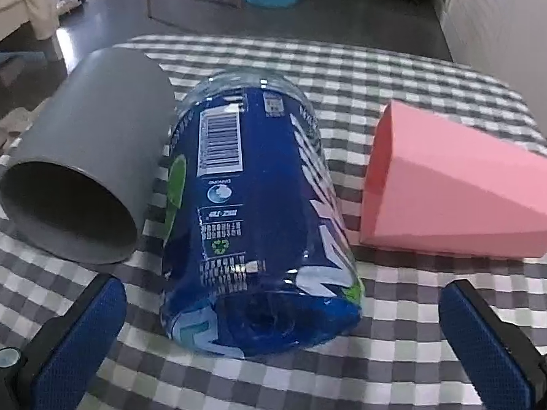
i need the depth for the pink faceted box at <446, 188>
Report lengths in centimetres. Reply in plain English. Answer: Looking through the camera, the pink faceted box at <446, 188> is about 13.9 centimetres away.
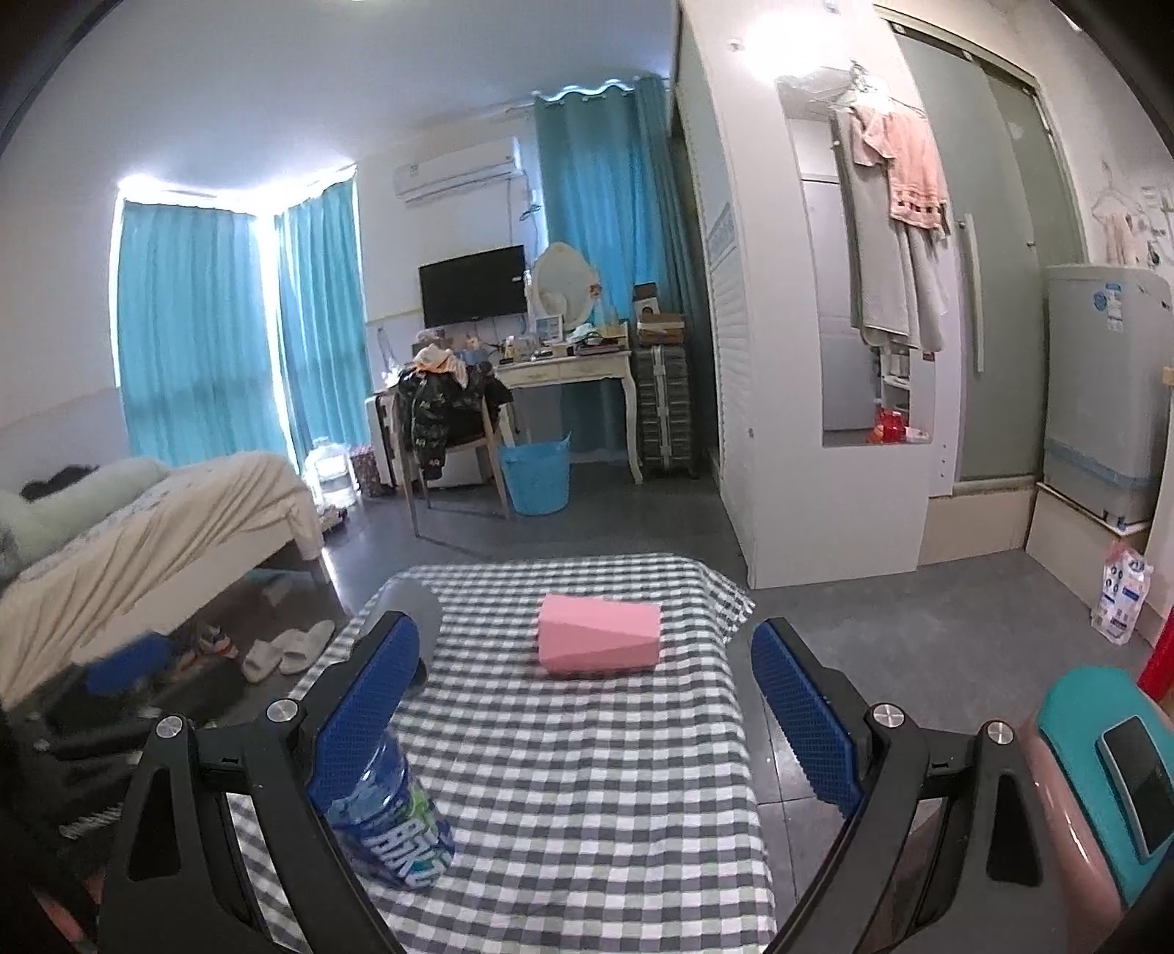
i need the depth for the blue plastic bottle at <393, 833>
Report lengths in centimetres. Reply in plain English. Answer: Looking through the camera, the blue plastic bottle at <393, 833> is about 16.1 centimetres away.
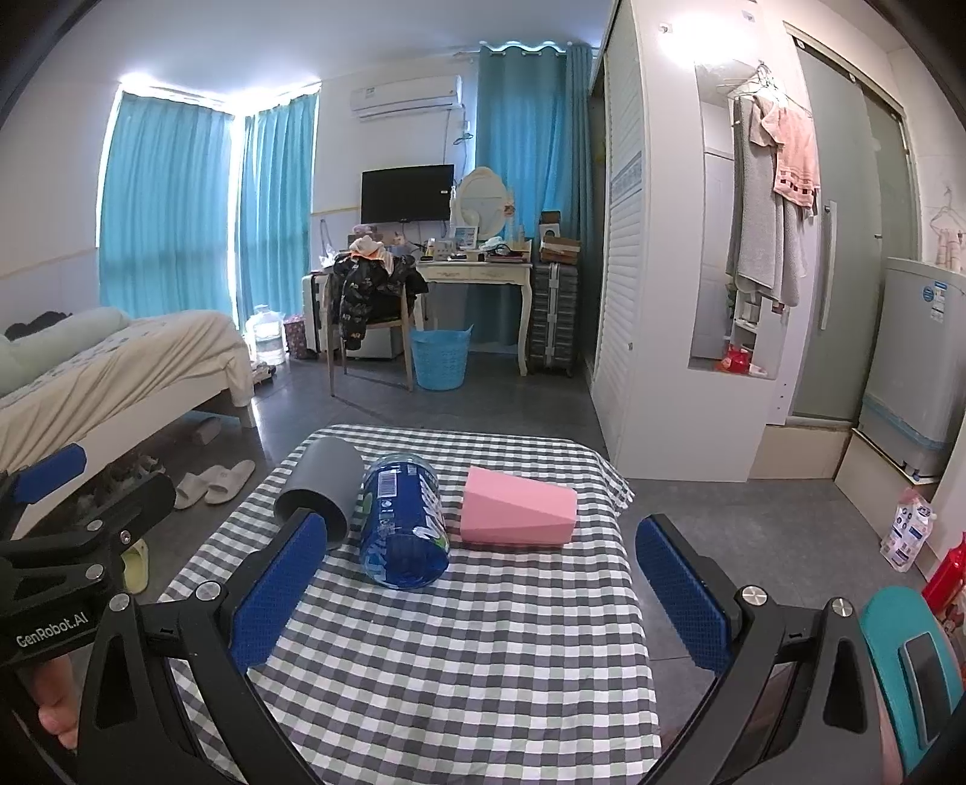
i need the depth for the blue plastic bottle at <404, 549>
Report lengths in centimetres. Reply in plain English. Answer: Looking through the camera, the blue plastic bottle at <404, 549> is about 25.4 centimetres away.
